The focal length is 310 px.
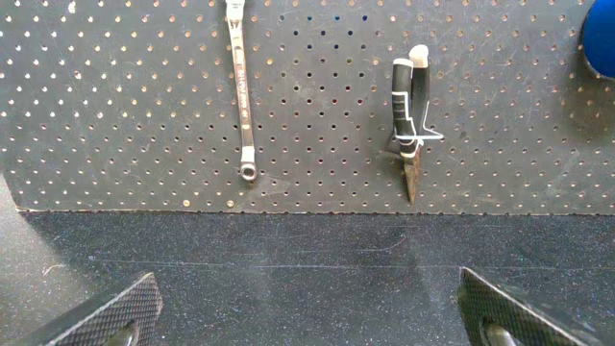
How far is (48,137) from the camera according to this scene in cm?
34.0

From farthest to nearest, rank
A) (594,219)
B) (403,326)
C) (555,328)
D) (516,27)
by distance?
(594,219)
(516,27)
(403,326)
(555,328)

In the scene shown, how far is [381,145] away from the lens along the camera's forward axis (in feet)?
1.098

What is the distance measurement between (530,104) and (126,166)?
43.9cm

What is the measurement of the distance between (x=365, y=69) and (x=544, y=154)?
22.2 centimetres

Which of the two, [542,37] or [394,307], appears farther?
[542,37]

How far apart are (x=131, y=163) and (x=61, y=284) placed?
0.440ft

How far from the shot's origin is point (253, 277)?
290mm

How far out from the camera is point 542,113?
1.049 ft

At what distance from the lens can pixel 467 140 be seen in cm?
33.4

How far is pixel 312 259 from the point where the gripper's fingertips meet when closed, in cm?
21.8

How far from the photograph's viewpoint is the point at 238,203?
36.5 centimetres

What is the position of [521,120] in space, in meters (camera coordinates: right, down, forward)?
(0.231, -0.056, 0.323)

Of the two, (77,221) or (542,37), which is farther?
(77,221)

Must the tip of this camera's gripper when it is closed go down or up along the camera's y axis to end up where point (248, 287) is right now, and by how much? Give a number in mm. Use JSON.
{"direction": "down", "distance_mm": 66}

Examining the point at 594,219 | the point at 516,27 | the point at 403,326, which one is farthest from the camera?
the point at 594,219

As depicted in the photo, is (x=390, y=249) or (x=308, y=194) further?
(x=308, y=194)

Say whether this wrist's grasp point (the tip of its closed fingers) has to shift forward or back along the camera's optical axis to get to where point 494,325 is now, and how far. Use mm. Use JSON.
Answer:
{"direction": "back", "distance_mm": 23}

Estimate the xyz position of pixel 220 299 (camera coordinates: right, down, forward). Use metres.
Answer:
(-0.069, 0.109, 0.269)

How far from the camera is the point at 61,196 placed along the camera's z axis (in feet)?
1.207

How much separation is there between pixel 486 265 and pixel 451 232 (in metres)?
0.051

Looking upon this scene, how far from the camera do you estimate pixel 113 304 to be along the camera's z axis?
0.080 metres

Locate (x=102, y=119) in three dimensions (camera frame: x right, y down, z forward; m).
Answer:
(-0.212, -0.058, 0.331)

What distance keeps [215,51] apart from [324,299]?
0.252 metres

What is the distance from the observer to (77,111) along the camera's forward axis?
12.91 inches

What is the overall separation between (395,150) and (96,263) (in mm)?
325

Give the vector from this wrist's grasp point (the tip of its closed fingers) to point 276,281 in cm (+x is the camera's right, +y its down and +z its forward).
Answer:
(-2.3, 6.3, 19.0)
